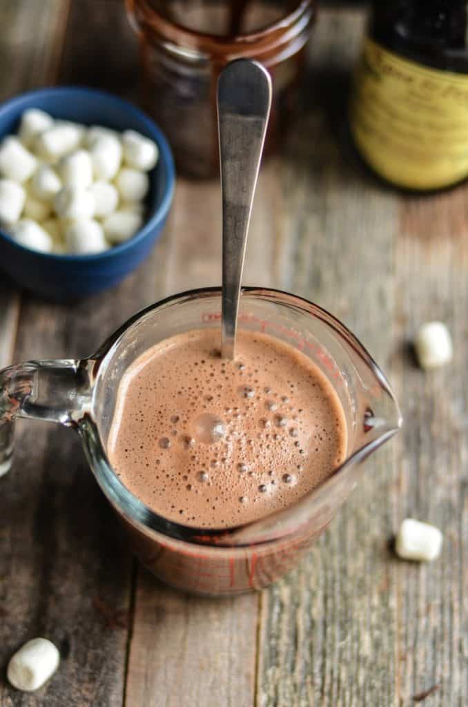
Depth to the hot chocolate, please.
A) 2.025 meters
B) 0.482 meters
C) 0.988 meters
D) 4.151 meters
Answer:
B
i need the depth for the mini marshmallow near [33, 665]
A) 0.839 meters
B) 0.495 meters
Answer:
B
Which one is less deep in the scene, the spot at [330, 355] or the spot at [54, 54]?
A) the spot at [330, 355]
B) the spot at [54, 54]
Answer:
A
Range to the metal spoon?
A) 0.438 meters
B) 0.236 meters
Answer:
A
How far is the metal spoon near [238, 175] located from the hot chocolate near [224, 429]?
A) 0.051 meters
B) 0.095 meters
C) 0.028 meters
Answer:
B
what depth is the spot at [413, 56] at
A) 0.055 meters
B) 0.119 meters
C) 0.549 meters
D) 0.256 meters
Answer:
C
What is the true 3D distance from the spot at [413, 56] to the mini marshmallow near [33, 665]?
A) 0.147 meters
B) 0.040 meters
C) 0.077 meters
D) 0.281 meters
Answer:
D
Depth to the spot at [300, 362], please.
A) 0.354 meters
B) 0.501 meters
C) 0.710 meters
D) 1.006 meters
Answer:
B
